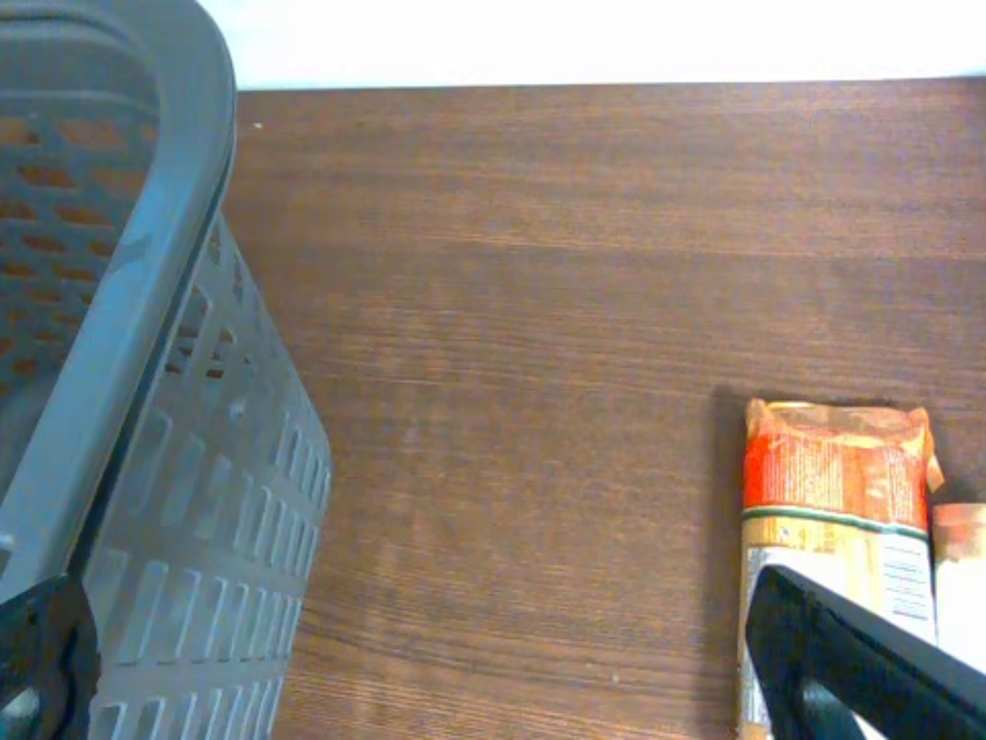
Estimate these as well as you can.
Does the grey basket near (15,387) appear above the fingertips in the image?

yes

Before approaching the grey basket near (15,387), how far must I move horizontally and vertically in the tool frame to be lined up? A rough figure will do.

11 inches to the left, 5 inches down

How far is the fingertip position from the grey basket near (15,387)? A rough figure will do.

17 inches

